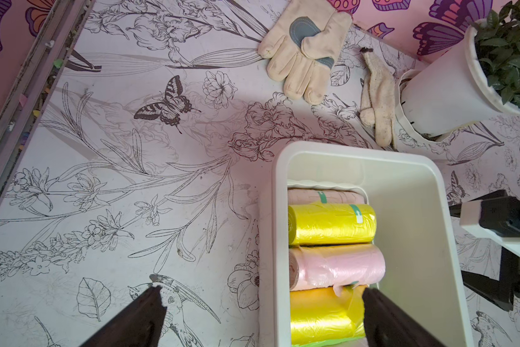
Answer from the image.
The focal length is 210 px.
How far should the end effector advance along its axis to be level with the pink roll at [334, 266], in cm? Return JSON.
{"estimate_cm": 11.5}
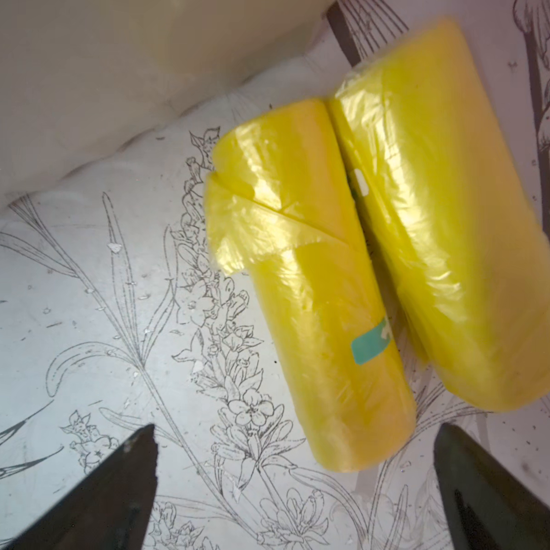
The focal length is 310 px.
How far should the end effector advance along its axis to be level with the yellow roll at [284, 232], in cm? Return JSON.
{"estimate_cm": 3.7}
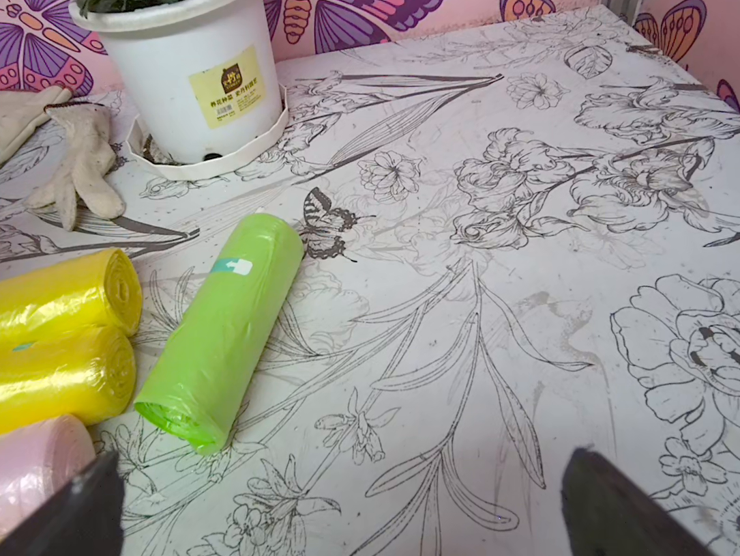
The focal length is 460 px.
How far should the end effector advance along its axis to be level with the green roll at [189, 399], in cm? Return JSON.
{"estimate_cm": 10.2}
